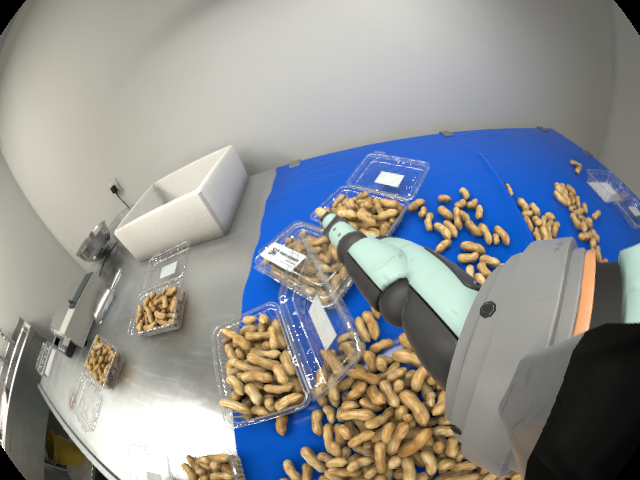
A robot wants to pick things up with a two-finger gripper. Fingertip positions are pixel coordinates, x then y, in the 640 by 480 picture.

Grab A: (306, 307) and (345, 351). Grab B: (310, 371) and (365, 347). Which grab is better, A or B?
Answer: A

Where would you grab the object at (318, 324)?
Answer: [[309, 334], [340, 319]]

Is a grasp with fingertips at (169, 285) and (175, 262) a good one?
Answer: Yes

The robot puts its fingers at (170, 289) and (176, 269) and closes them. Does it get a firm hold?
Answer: No

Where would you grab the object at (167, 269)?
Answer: [[175, 283], [180, 260]]

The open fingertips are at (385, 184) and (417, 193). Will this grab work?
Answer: No

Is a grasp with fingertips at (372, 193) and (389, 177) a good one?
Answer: Yes

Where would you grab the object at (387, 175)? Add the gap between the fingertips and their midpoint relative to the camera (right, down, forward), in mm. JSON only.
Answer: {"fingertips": [[377, 184], [404, 190]], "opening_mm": 72, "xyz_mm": [168, -126, 517]}

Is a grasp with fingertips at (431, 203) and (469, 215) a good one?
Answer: No

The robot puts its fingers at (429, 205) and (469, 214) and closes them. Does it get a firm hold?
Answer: No

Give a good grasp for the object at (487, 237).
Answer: [[437, 218], [471, 216]]

